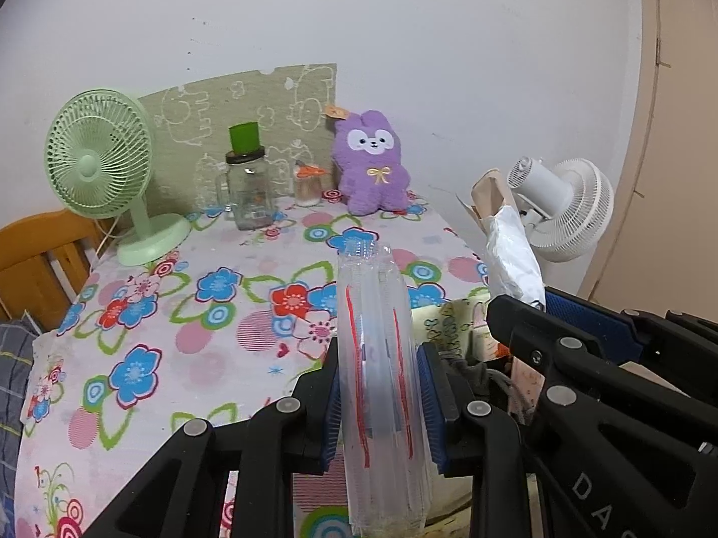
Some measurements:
The white fan near (571, 199) is how far from the camera?
Answer: about 0.635 m
How wide must the gripper open to fit around the purple plush?
Answer: about 0.114 m
How much distance lies between the purple plush near (375, 181) and the white fan near (571, 199), point to point?
Answer: about 0.480 m
I'd like the distance from the camera to the purple plush.
Answer: about 0.541 m
